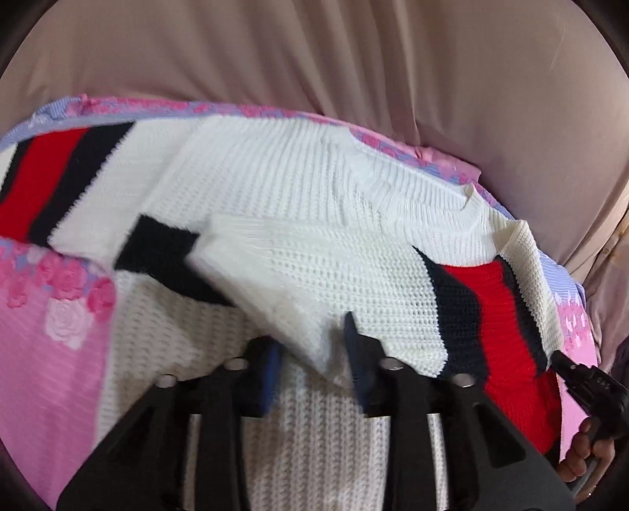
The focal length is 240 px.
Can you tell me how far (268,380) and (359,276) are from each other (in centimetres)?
8.0

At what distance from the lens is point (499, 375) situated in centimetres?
13.4

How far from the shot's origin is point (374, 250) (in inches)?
6.00

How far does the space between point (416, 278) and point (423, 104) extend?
274 millimetres

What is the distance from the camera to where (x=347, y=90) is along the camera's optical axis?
10.77 inches

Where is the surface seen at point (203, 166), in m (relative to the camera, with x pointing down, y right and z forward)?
(-0.067, -0.083, 0.161)

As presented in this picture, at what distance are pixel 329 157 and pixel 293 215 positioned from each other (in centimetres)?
8.1

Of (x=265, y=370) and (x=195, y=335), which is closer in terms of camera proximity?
(x=265, y=370)

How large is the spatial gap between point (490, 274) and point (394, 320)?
16.0cm

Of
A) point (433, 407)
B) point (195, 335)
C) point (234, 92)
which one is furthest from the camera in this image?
point (234, 92)

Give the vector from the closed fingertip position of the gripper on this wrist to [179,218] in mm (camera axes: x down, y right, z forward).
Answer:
(-58, -84, 4)

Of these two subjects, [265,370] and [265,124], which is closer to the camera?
[265,370]

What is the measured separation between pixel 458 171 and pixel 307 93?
27.8 cm

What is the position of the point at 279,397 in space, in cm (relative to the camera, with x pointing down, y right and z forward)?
(6.8, -1.6, 9.9)

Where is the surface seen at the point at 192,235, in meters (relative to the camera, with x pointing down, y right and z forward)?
(-0.012, -0.072, 0.131)

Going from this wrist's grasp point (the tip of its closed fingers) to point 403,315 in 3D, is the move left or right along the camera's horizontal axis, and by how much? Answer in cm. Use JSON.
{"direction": "right", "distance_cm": 5.2}

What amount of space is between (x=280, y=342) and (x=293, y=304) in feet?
0.063

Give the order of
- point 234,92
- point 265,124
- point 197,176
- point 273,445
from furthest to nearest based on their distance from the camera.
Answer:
point 234,92 > point 265,124 > point 197,176 > point 273,445

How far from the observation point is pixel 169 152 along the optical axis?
6.20 inches

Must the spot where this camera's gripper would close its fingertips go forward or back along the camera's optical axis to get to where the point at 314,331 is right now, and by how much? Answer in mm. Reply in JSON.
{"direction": "back", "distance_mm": 22}

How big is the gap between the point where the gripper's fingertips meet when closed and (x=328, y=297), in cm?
1.7

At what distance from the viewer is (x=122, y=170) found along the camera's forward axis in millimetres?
134

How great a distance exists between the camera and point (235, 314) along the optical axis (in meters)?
0.116

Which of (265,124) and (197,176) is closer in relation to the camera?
(197,176)

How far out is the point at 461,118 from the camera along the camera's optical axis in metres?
0.262

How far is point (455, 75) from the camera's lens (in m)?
0.210

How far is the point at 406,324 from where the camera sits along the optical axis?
125mm
